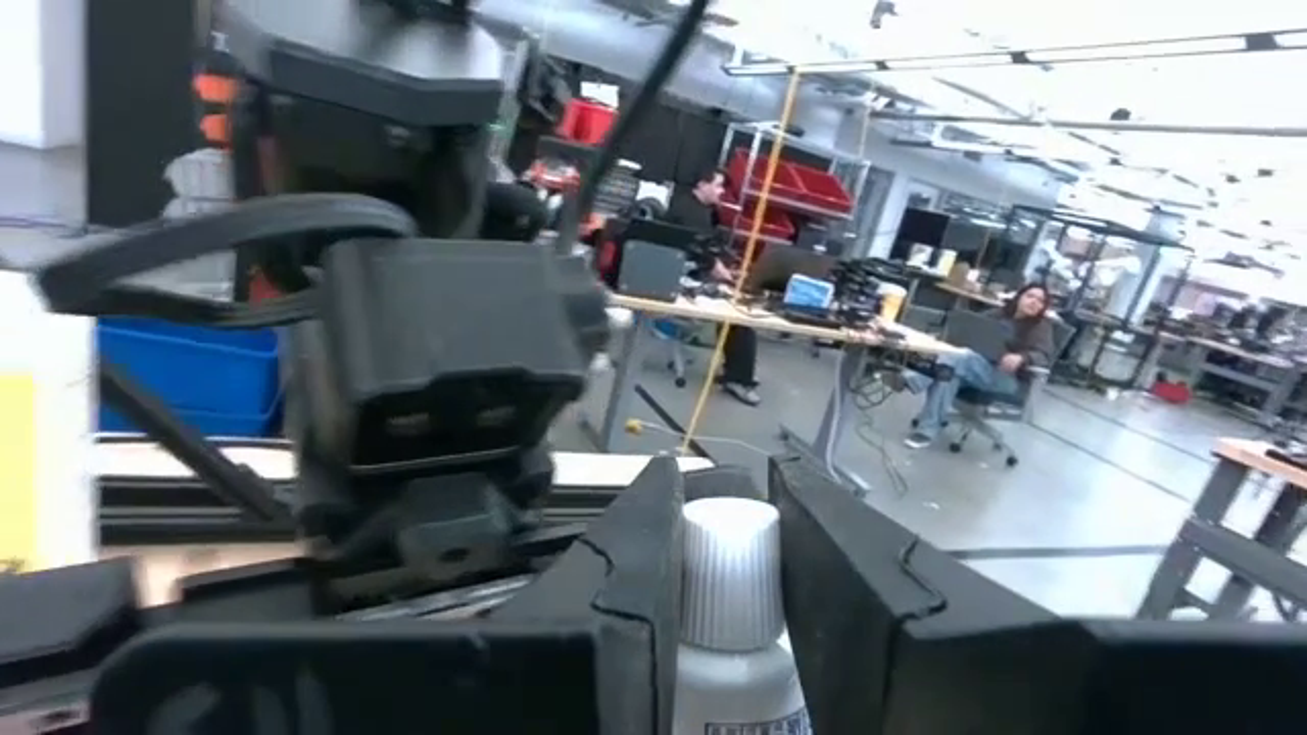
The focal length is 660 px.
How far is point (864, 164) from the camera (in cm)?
541.7
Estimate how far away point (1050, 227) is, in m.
5.15
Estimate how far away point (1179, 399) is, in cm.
497.9
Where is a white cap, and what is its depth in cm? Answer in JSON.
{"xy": [732, 609], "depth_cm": 9.5}
